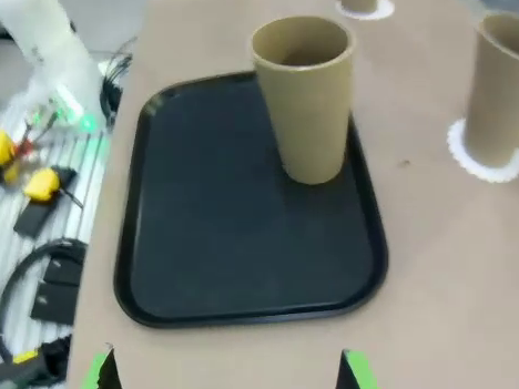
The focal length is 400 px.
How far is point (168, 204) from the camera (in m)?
0.436
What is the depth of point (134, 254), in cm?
41.3
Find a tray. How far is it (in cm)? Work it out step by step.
Position in the image: (229, 225)
Endpoints: (126, 203), (373, 192)
Size in the image = √((373 − 126)² + (203 − 192)²) = 247 px
True size ≈ 26.3 cm
Distance from the camera = focal length × true size ÷ size in the image = 400 × 26.3 ÷ 247 = 42.6 cm
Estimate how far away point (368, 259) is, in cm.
35.4
